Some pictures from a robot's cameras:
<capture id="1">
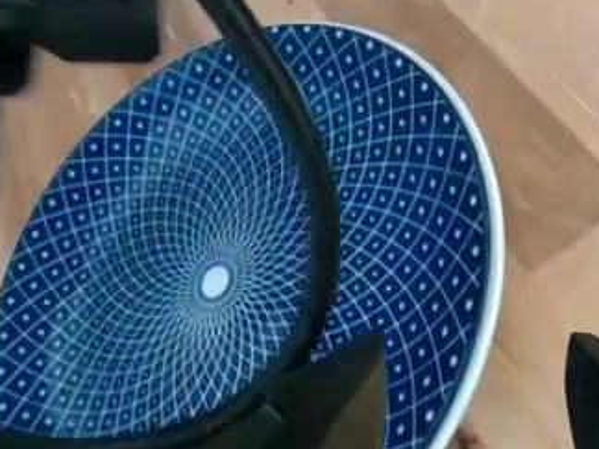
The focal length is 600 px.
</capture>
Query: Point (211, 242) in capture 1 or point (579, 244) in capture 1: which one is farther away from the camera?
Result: point (211, 242) in capture 1
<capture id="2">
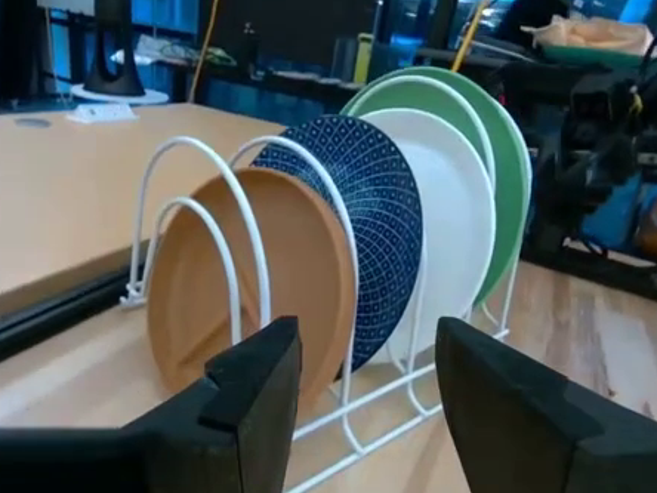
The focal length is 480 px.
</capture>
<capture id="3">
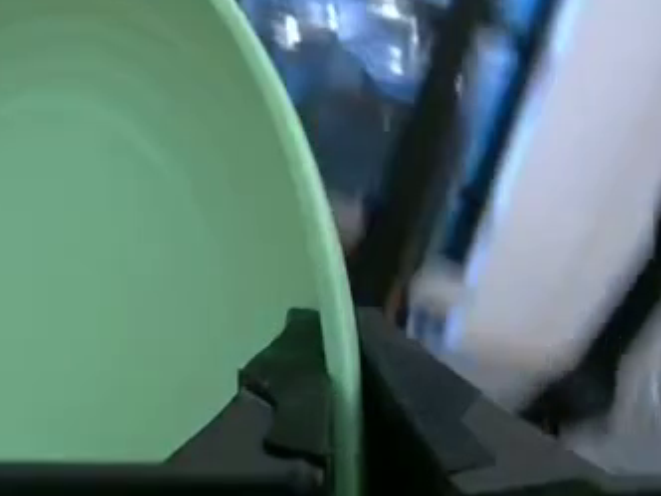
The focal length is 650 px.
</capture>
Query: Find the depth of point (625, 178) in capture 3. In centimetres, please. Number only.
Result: 312.7
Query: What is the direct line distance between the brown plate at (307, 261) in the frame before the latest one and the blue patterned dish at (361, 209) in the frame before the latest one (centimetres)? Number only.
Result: 6.6
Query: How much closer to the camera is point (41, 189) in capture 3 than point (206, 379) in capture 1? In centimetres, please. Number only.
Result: 10.1
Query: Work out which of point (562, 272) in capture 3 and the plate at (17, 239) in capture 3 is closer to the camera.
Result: plate at (17, 239) in capture 3
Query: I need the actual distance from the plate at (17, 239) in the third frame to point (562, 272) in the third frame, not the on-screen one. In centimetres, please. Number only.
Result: 327.6
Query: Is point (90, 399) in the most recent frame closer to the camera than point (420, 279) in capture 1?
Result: Yes.
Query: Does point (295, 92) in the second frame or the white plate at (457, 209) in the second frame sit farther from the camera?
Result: point (295, 92) in the second frame
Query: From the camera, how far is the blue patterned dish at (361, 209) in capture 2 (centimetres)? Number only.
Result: 36.2
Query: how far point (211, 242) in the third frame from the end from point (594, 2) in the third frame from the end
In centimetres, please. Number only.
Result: 19.8
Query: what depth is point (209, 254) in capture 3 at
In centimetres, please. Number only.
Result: 13.2
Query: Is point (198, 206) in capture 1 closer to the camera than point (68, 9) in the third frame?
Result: No.
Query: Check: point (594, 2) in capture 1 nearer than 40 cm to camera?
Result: Yes.
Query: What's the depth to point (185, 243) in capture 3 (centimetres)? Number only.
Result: 13.5
